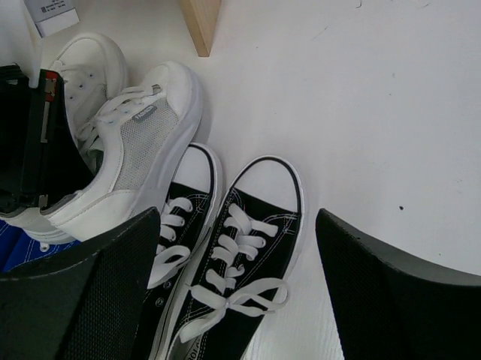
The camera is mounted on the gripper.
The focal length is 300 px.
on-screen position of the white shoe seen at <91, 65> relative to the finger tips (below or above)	Above
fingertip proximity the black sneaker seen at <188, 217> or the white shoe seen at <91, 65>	The black sneaker
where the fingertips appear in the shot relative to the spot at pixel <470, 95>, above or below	Below
